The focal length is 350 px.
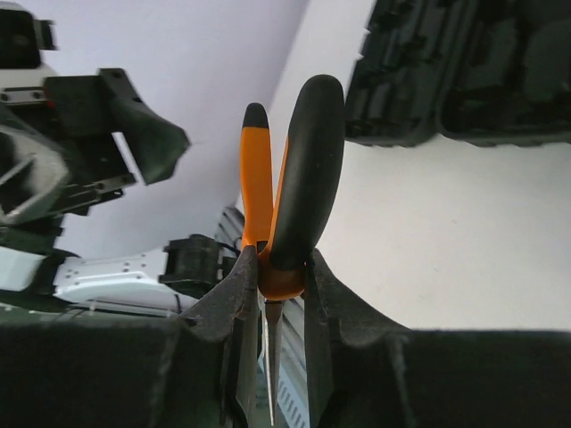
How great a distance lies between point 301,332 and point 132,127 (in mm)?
312

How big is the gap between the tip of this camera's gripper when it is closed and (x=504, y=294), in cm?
18.5

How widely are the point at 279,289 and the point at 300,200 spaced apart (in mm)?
39

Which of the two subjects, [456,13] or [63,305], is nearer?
[456,13]

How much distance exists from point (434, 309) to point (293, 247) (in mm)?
220

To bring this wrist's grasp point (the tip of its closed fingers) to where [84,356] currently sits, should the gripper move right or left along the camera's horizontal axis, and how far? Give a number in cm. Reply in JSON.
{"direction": "left", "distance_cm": 1.7}

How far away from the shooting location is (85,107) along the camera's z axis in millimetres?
273

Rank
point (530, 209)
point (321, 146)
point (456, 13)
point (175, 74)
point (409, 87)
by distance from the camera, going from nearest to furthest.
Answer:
point (321, 146)
point (530, 209)
point (456, 13)
point (409, 87)
point (175, 74)

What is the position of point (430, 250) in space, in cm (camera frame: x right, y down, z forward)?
(12.6, 3.2, 30.7)

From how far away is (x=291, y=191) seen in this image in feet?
0.344

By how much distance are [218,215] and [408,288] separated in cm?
60.2

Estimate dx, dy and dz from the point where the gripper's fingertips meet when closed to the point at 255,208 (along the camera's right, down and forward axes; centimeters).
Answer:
(-1.6, -2.0, 3.6)

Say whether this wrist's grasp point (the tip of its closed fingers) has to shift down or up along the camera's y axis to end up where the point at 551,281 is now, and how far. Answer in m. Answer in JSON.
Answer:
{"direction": "down", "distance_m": 0.026}

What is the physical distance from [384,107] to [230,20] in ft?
1.658

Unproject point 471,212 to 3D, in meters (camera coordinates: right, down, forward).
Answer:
(0.149, -0.001, 0.281)

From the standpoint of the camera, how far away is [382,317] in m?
0.078

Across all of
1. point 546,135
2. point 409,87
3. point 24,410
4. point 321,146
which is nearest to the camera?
point 24,410

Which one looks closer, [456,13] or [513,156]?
[513,156]

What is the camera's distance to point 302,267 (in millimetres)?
128

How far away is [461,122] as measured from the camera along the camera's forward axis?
0.958 ft

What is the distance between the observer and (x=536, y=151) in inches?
9.76

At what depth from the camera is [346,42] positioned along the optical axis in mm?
539

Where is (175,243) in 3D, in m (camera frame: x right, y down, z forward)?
(-0.168, 0.045, 0.517)

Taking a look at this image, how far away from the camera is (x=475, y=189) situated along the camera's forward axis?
0.929 ft

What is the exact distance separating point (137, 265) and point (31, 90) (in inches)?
11.99

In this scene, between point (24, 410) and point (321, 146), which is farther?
point (321, 146)

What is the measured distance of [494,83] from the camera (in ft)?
0.862
